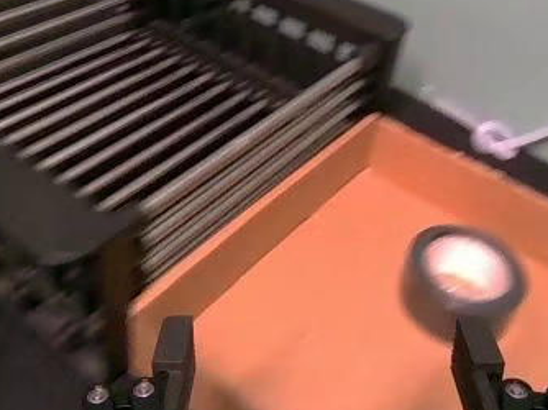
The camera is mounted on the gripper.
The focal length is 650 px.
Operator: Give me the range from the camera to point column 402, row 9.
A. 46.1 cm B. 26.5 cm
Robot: A
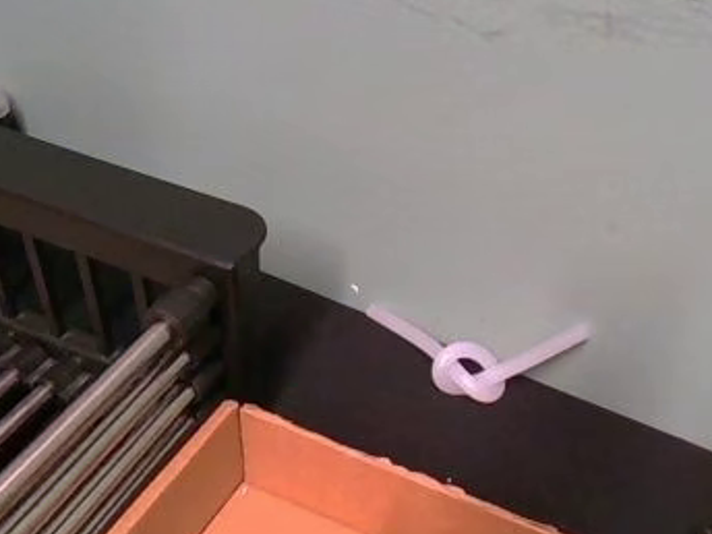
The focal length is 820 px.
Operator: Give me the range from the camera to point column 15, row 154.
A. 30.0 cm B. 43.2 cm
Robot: A
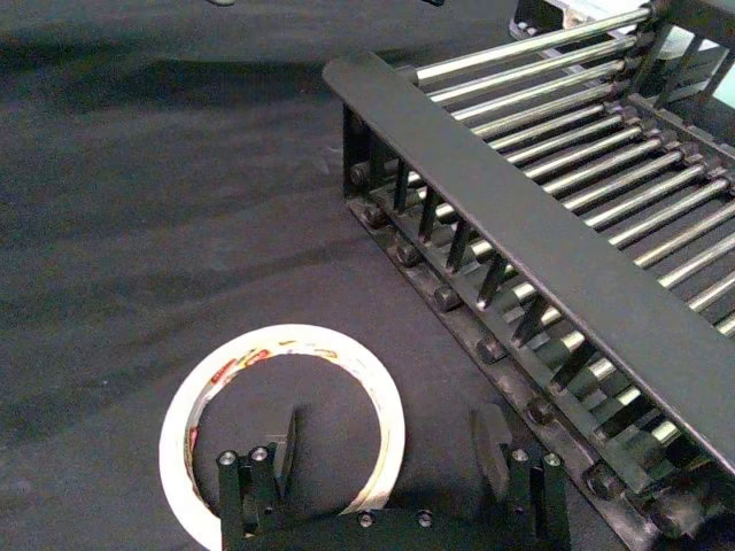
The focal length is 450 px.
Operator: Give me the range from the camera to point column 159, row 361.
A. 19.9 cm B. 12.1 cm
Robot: A
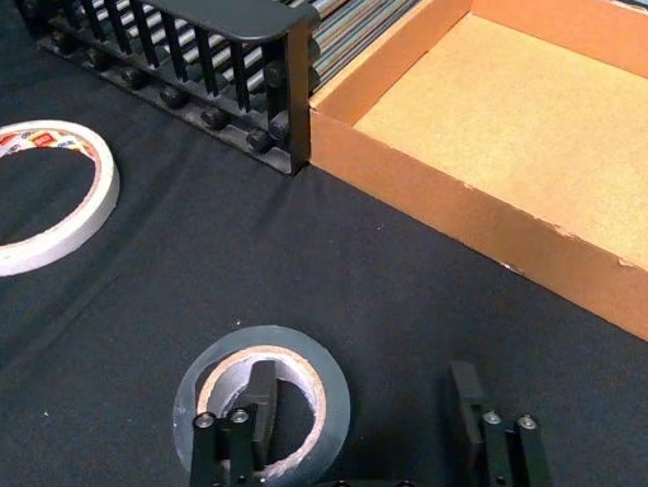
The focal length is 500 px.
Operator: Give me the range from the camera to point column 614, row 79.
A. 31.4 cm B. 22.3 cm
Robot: A
